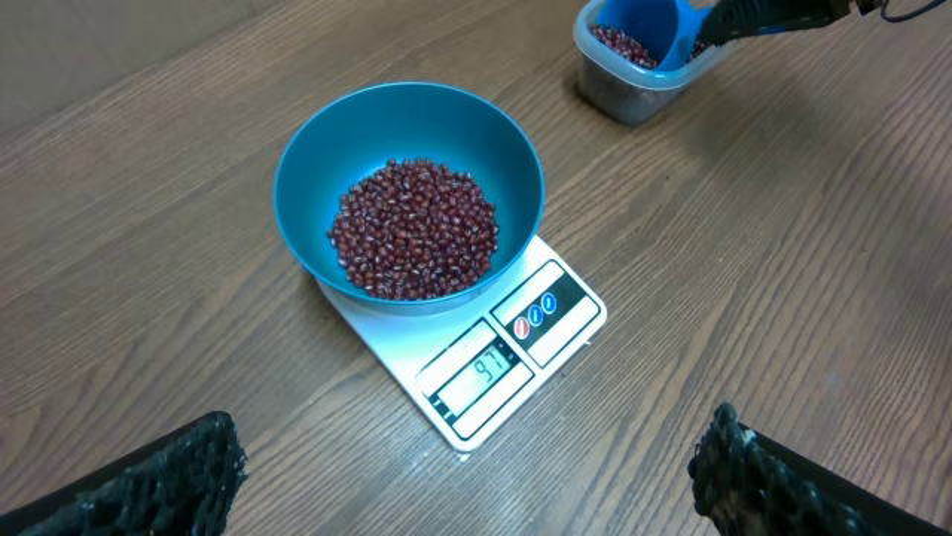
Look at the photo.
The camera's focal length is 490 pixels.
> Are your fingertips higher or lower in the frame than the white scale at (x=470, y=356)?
lower
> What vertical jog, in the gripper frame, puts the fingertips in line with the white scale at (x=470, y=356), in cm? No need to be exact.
13 centimetres down
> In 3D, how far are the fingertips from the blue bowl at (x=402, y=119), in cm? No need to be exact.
roughly 30 centimetres
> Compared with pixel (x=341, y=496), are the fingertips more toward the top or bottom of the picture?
top
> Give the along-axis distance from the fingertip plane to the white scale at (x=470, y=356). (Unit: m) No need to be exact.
roughly 0.21 metres
